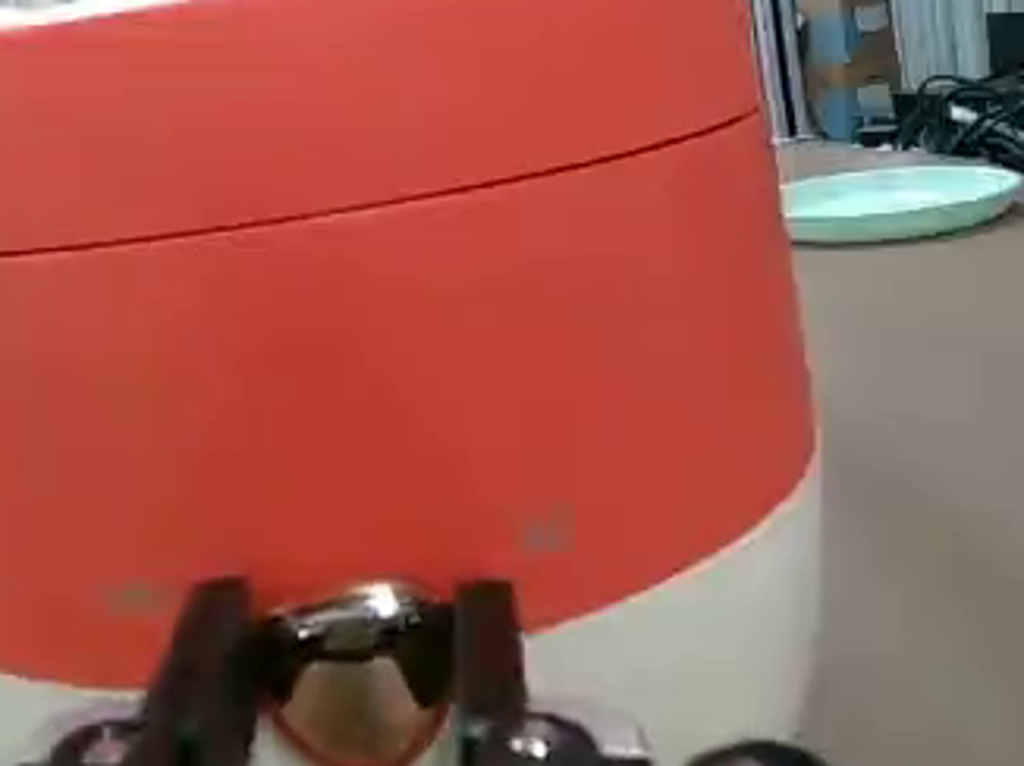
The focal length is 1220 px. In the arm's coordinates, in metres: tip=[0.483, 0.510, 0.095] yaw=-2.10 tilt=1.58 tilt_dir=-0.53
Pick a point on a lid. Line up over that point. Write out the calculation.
Lid: pixel (287, 92)
Where the gripper would land: (361, 632)
Offset right in the picture ≈ 0.001 m
Offset up in the picture ≈ 0.004 m
Picture right, in the arm's axes = (cos(yaw), sin(yaw)) = (cos(-2.10), sin(-2.10)) = (-0.505, -0.863)
Picture up, in the arm's axes = (-sin(yaw), cos(yaw)) = (0.863, -0.505)
Move = offset right × picture right + offset up × picture up = 0.001 × (-0.505, -0.863) + 0.004 × (0.863, -0.505) = (0.003, -0.003) m
Target = tip + move = (0.483, 0.510) + (0.003, -0.003) = (0.486, 0.507) m
Length of the move = √(0.003² + (-0.003)²) = 0.004 m
Lined up already (within 0.02 m)? 0.004 < 0.02, so yes
